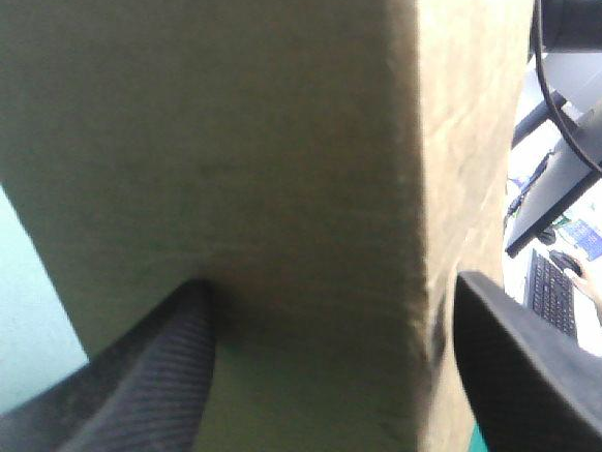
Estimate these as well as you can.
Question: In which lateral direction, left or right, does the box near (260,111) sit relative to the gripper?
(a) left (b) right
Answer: (a)

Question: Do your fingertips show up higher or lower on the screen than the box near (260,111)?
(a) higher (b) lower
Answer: (b)

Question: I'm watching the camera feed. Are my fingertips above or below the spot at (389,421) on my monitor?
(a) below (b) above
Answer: (b)

